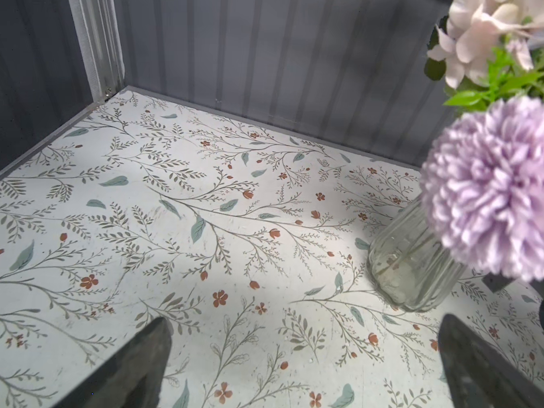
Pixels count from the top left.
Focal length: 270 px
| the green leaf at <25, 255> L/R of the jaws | left |
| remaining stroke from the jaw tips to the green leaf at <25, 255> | 6 inches |
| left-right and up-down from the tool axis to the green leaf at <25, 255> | left by 11 inches; down by 4 inches |
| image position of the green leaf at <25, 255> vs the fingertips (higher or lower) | higher |
